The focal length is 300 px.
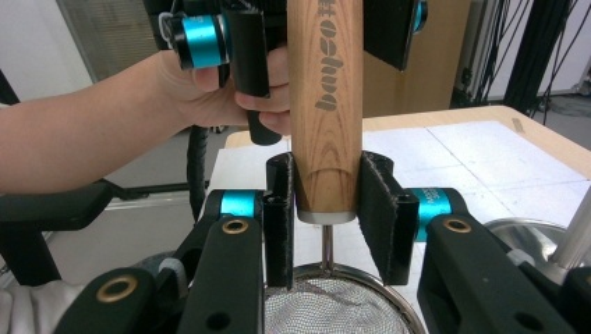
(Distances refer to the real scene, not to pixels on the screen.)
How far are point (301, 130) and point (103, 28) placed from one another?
2568 mm

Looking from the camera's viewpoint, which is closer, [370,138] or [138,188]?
[370,138]

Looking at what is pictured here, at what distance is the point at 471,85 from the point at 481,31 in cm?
33.9

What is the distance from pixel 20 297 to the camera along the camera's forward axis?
1.174 ft

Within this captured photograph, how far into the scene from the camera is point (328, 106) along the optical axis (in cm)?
8.6

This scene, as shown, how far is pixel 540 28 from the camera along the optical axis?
1165mm

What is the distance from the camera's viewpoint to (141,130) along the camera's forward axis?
278mm

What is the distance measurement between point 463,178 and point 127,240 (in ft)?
4.243

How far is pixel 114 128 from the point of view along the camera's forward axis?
10.78 inches

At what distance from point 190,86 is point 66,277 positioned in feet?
4.144

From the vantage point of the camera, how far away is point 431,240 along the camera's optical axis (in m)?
0.066

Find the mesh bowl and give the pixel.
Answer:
(335, 311)

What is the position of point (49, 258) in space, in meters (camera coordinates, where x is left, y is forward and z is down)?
(0.390, 0.477, 0.146)

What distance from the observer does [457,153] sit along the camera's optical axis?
0.465 meters

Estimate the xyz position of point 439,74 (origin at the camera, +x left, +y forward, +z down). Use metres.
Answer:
(-0.930, 1.943, -0.593)

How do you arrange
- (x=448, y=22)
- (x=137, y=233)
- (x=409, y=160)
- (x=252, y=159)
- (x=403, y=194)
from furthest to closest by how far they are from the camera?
(x=448, y=22) → (x=137, y=233) → (x=252, y=159) → (x=409, y=160) → (x=403, y=194)

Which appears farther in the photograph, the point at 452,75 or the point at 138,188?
the point at 452,75

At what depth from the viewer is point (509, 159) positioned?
442 mm
